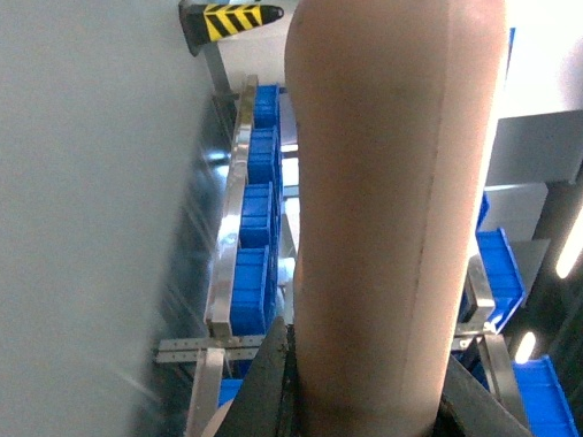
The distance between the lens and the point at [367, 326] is 69 mm.
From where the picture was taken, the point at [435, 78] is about 57 mm away.
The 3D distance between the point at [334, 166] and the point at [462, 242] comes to 22 mm.
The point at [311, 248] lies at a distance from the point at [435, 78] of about 29 mm.
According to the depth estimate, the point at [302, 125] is 65 mm from the camera.
